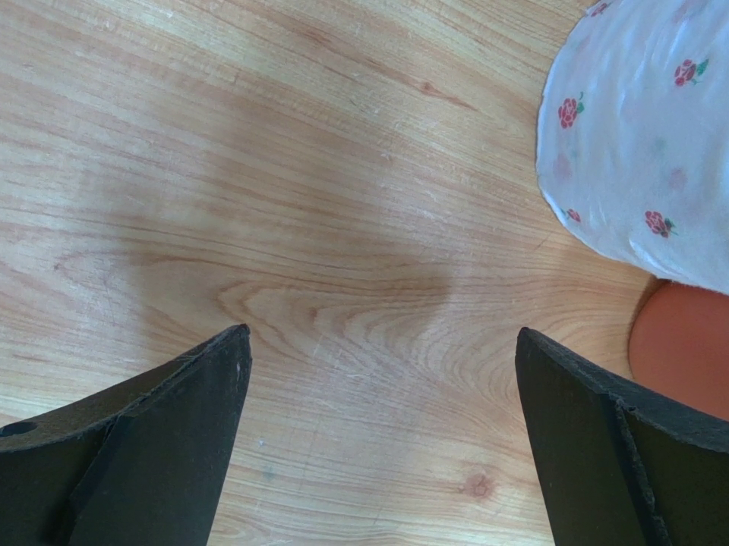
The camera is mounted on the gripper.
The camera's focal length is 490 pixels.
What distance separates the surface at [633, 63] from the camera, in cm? Close to 12.9 cm.
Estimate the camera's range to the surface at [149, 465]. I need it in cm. The depth is 8.5 cm.
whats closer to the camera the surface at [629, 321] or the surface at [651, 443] I'd say the surface at [651, 443].
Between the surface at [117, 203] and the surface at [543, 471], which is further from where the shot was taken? Farther: the surface at [117, 203]
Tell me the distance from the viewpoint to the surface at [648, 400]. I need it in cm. Looks like 8.9 cm.
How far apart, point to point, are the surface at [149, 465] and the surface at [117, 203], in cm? Somewhere around 8.4 cm.
